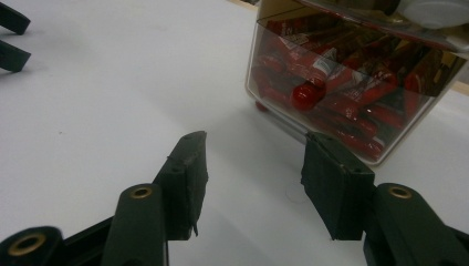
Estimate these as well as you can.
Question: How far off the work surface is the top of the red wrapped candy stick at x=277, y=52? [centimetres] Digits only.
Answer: 7.6

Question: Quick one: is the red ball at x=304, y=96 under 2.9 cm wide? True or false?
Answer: True

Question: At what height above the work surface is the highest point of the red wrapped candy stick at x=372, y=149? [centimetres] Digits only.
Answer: 3.7

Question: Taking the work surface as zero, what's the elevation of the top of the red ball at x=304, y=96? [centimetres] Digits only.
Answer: 6.3

